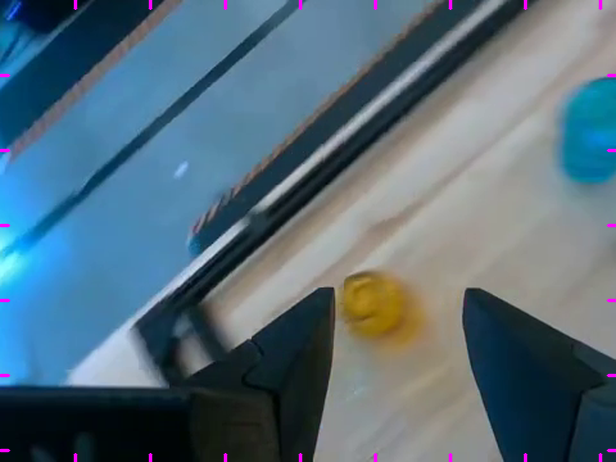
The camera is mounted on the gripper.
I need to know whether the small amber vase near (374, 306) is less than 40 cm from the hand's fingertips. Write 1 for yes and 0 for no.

1

